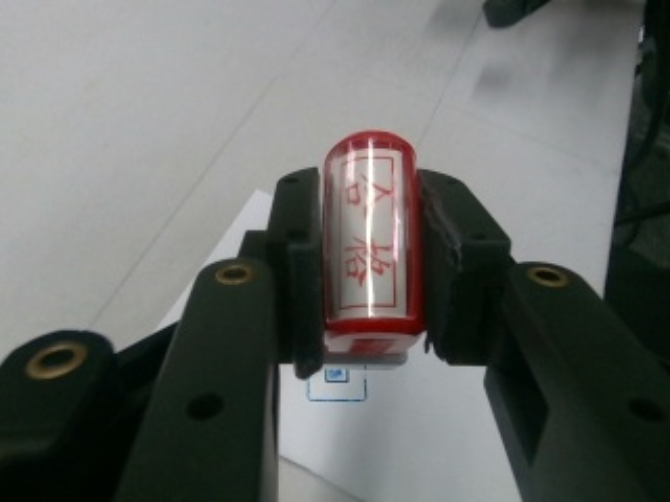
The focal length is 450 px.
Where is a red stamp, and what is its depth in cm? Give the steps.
Location: (369, 237)
Edge pixels: (370, 130), (374, 354)
Size in the image = √((374 - 370)² + (354 - 130)²) = 224 px
Actual size ≈ 5.2 cm
Distance = focal length · actual size / size in the image = 450 · 5.2 / 224 = 10.4 cm
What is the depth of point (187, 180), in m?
0.221
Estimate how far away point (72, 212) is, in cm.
20.9
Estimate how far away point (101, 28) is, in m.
0.269
